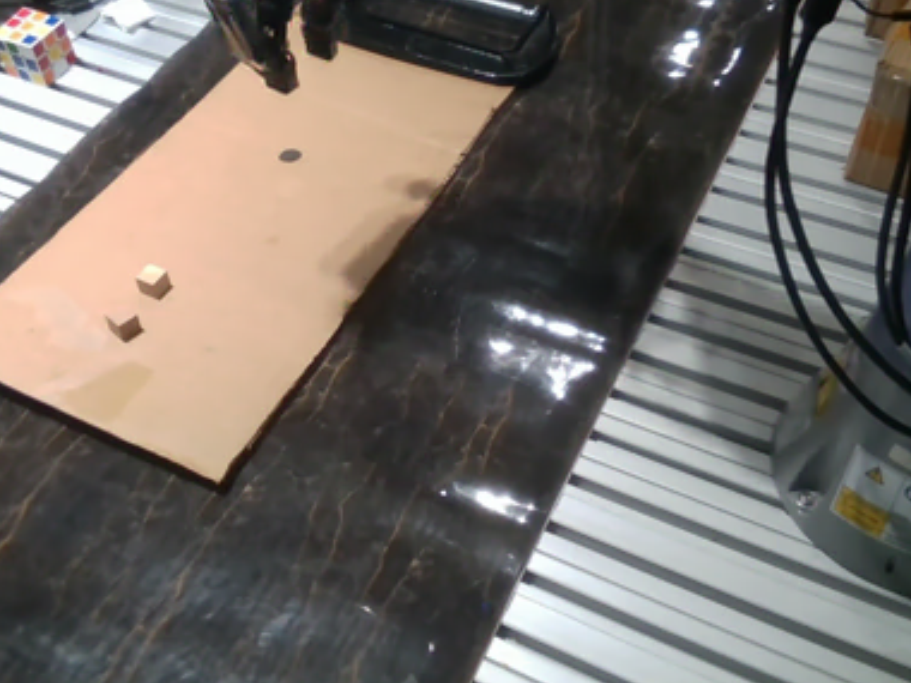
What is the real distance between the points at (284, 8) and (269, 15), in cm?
1.4
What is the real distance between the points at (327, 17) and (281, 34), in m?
0.056
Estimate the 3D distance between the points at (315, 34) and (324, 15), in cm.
2.5
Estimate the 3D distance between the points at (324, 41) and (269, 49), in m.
0.070
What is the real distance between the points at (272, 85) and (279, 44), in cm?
3.7
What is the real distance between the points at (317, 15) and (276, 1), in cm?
6.9
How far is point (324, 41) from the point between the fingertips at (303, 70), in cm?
2.8
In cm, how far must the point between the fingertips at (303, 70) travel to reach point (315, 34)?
3.0
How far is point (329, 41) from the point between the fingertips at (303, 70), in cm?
3.0
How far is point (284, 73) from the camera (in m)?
0.813
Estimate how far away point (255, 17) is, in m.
0.788
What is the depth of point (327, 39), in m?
0.846
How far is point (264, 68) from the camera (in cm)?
81.0
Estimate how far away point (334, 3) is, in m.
0.824
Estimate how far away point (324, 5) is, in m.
0.820
